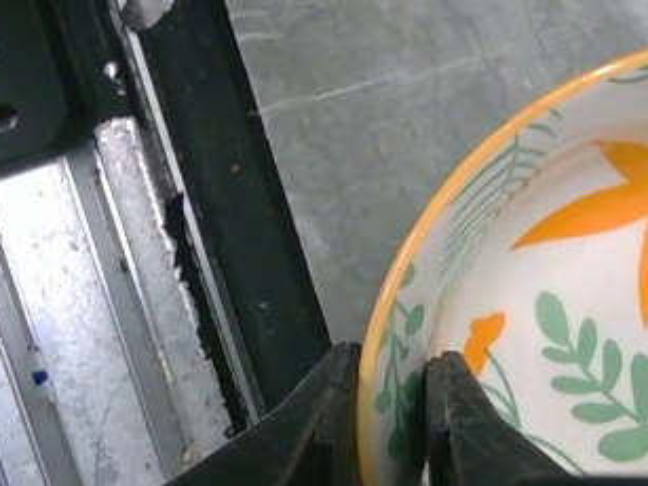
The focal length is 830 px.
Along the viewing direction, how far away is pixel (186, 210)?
roughly 20.8cm
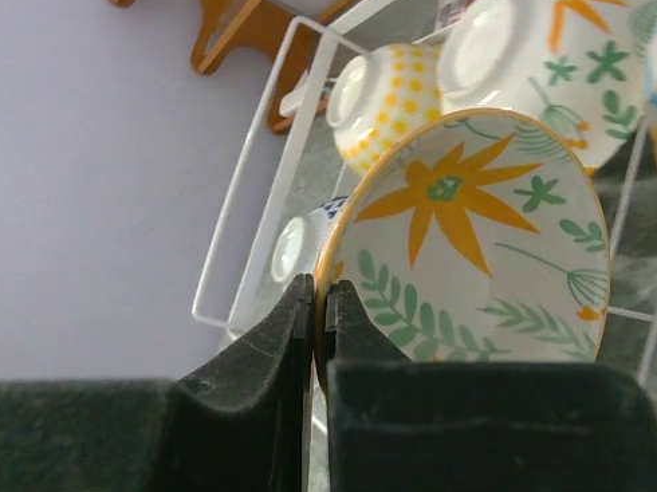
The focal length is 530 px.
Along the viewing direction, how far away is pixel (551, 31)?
roughly 21.8cm
